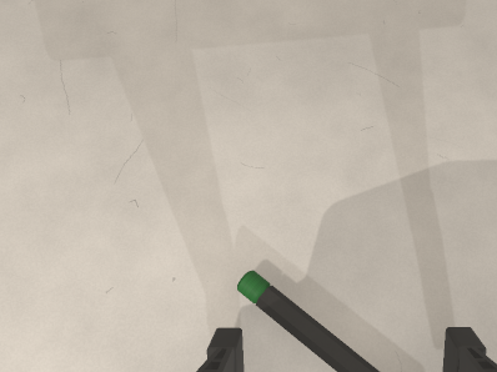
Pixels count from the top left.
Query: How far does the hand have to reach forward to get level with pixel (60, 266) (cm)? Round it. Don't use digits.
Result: Two centimetres.
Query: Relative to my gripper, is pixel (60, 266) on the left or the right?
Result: Left.
